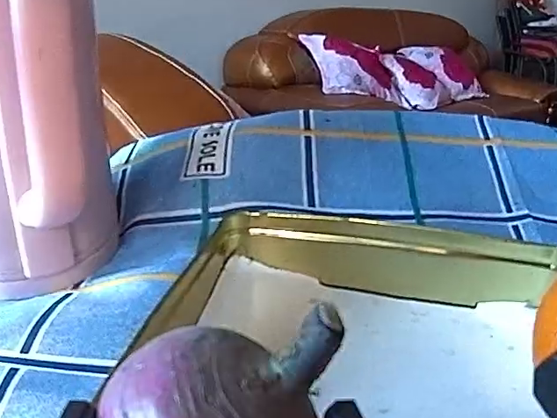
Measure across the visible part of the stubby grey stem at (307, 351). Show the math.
Real size ≈ 1.8 cm
Endpoints: (284, 385), (337, 310)
Size in the image = √((337 - 284)² + (385 - 310)²) = 92 px
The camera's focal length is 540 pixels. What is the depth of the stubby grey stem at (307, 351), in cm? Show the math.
Depth = focal length × real size / size in the image = 540 × 1.8 / 92 = 10.6 cm
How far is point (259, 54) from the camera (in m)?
2.45
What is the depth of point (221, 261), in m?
0.29
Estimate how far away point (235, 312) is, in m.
0.27
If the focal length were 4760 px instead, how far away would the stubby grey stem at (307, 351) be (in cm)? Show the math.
Depth = focal length × real size / size in the image = 4760 × 1.8 / 92 = 93.1 cm
